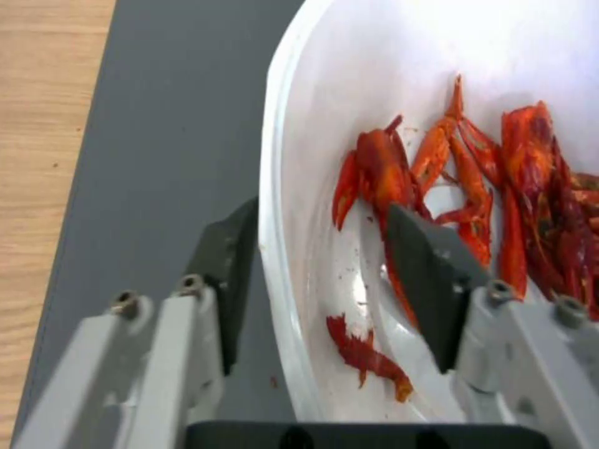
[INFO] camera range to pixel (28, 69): 8.8 in
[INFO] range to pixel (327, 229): 6.7 in
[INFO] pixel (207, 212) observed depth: 7.6 in
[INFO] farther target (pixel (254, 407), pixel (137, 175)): Pixel (137, 175)
